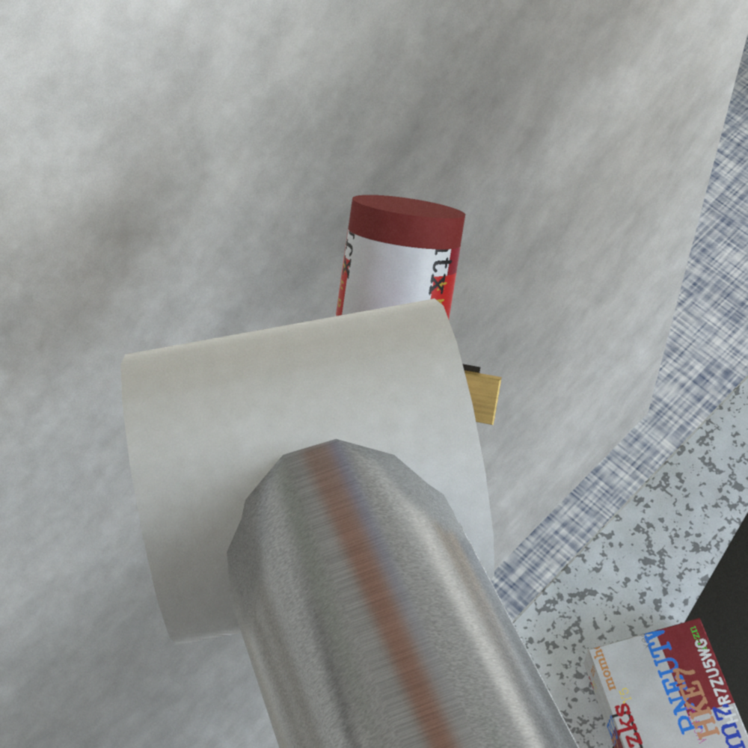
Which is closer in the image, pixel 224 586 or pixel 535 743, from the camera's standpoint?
pixel 535 743

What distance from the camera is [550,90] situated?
3.882 feet

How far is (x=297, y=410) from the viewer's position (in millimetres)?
521

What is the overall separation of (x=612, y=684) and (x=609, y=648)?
0.90 inches

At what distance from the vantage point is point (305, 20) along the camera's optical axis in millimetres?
865

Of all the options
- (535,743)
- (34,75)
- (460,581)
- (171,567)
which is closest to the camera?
(535,743)

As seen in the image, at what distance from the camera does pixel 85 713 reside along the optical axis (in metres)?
1.25

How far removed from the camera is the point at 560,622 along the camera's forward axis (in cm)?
97.8

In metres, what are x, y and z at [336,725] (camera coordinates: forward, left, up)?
(0.434, 0.011, -0.100)

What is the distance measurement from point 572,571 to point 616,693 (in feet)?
0.32

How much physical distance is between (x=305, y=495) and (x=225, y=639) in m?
0.93

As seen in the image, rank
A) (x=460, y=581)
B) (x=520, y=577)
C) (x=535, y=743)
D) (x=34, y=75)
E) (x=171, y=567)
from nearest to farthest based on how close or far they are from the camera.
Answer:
1. (x=535, y=743)
2. (x=460, y=581)
3. (x=171, y=567)
4. (x=34, y=75)
5. (x=520, y=577)

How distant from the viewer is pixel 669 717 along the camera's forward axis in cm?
91.6

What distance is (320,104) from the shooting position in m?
0.93

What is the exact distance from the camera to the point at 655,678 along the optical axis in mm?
928

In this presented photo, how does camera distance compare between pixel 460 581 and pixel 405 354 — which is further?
pixel 405 354

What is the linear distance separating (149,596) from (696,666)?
0.46 meters

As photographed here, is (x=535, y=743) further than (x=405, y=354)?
No

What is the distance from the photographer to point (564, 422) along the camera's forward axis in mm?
1818

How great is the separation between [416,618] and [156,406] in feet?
0.42

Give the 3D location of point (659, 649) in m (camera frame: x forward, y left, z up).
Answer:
(0.937, -0.175, -0.169)

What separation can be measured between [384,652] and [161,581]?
0.354ft

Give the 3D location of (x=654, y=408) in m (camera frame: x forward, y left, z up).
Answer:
(2.122, -0.390, -0.047)
